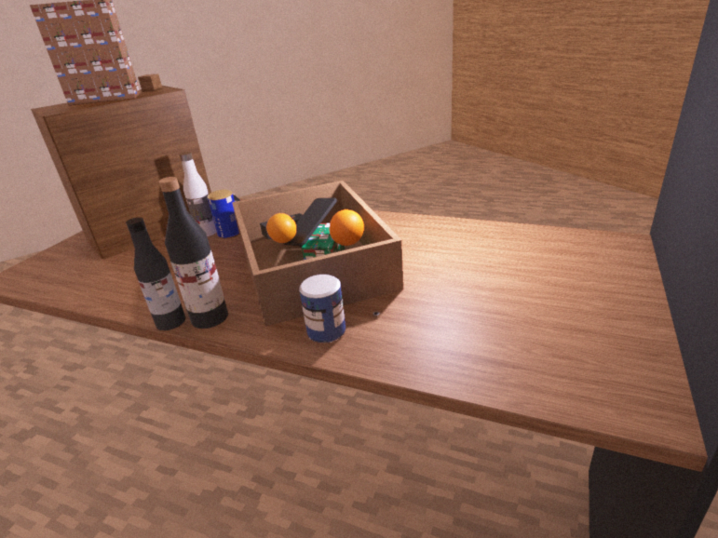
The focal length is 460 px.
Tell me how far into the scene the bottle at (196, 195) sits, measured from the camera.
Roughly 4.1 ft
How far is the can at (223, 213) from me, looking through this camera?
Roughly 4.1 ft
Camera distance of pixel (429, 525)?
Roughly 4.8 ft
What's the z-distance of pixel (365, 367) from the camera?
Roughly 2.6 ft
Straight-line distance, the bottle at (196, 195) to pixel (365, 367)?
Roughly 2.4 ft
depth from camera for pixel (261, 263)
Roughly 3.8 ft
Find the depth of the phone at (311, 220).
Roughly 3.6 ft
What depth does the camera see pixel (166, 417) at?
Roughly 6.4 ft
